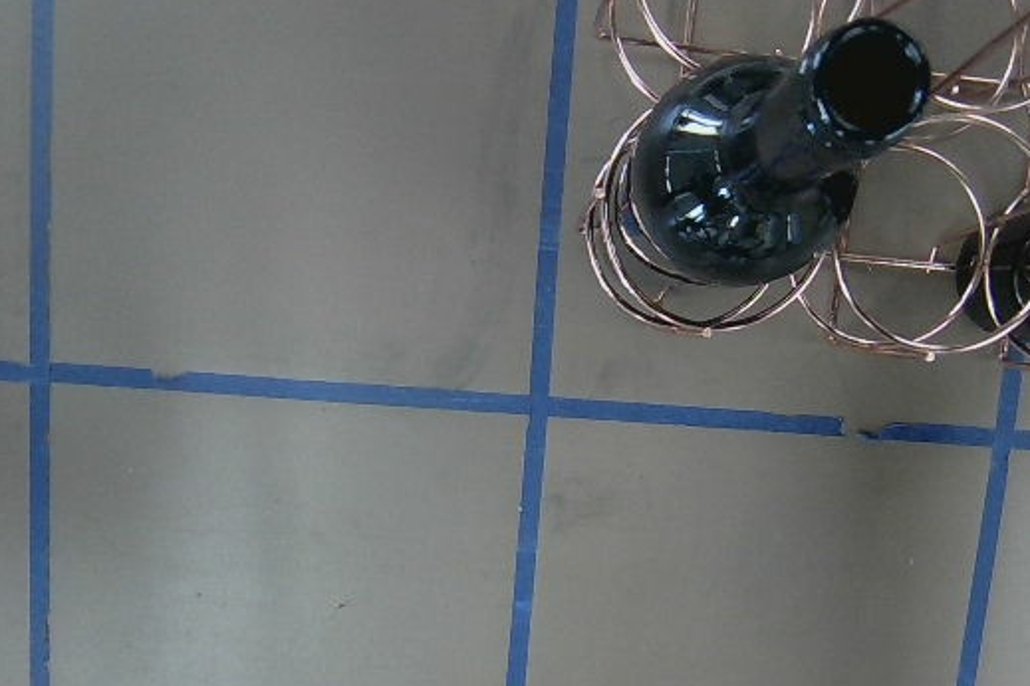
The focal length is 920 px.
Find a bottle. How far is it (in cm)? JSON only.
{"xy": [751, 153], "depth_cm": 24.7}
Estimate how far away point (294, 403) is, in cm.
45.4
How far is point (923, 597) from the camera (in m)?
0.48
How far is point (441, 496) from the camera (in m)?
0.46
